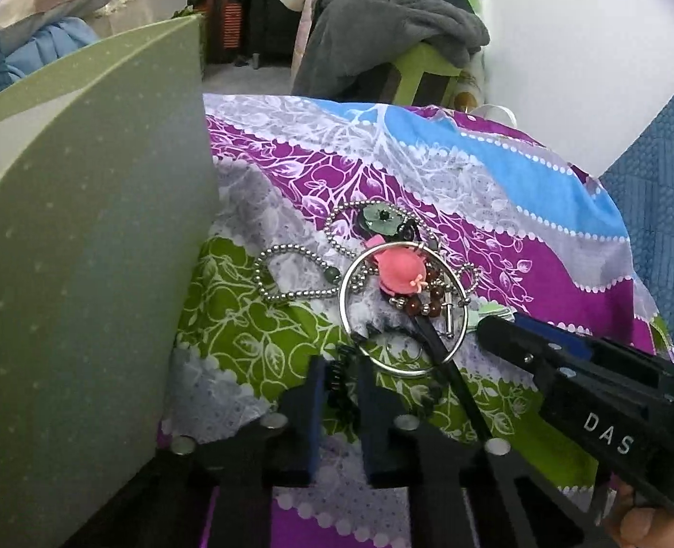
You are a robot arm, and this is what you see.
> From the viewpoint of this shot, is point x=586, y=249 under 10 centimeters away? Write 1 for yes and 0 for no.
0
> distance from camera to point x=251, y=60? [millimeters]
1140 millimeters
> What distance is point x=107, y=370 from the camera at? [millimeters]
61 millimeters
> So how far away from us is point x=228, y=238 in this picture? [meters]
0.147 meters
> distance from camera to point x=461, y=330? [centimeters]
14.5 centimeters
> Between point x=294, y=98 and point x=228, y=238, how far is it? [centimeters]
14.6 centimeters
